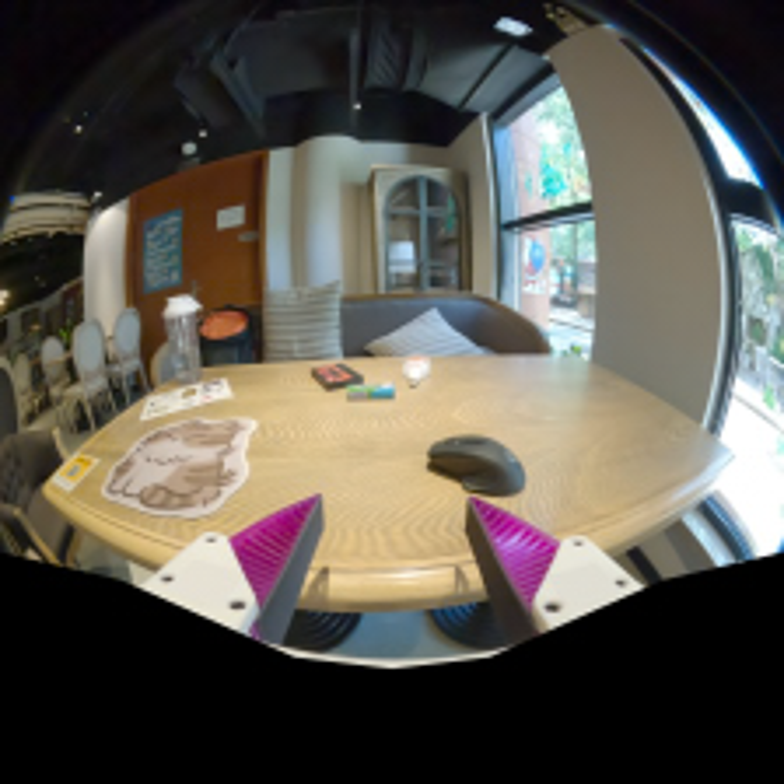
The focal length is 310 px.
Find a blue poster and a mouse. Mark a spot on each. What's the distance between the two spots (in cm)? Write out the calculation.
Blue poster: at (166, 232), depth ≈ 225.0 cm
Mouse: at (484, 467), depth ≈ 29.7 cm
Offset across the image ≈ 310.7 cm
Depth offset = 225.0 − 29.7 = 195.3 cm
Distance = √(offset across the image² + depth offset²) = √(310.7² + 195.3²) = 367.0 cm
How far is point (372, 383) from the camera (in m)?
0.623
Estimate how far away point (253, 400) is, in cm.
54.4
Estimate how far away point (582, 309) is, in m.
1.445
